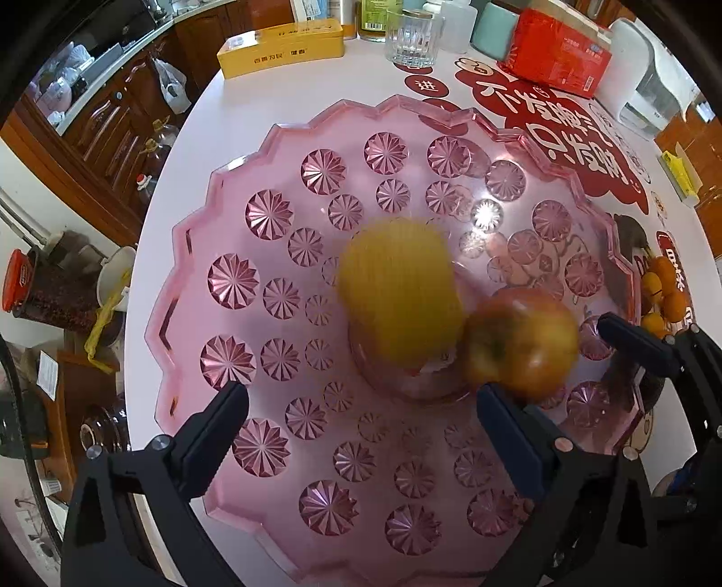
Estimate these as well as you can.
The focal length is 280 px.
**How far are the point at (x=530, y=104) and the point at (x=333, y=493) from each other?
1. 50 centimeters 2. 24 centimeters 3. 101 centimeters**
1. 50 centimeters

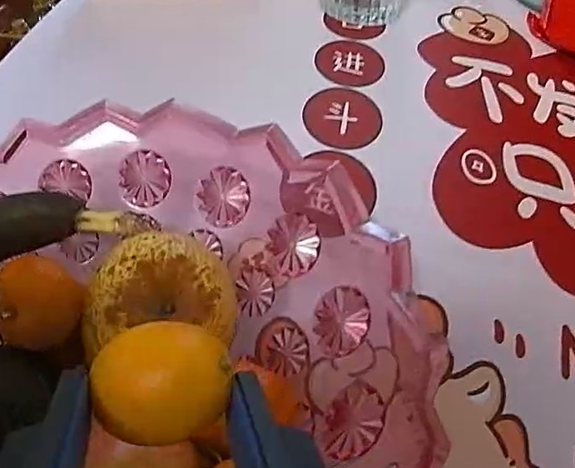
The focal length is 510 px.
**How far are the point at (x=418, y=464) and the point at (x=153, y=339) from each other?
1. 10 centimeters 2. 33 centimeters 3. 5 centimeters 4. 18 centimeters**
1. 10 centimeters

